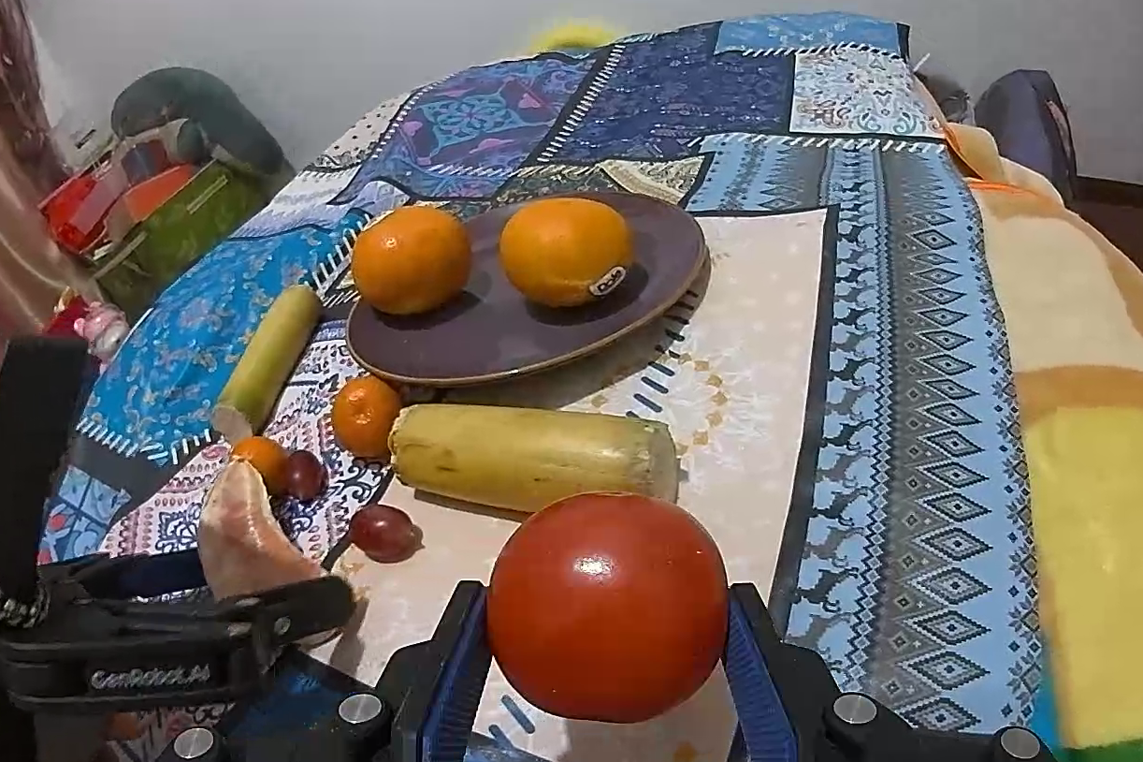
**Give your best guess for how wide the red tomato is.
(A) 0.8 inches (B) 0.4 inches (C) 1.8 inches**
C

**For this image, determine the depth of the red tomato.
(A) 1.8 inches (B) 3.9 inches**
B

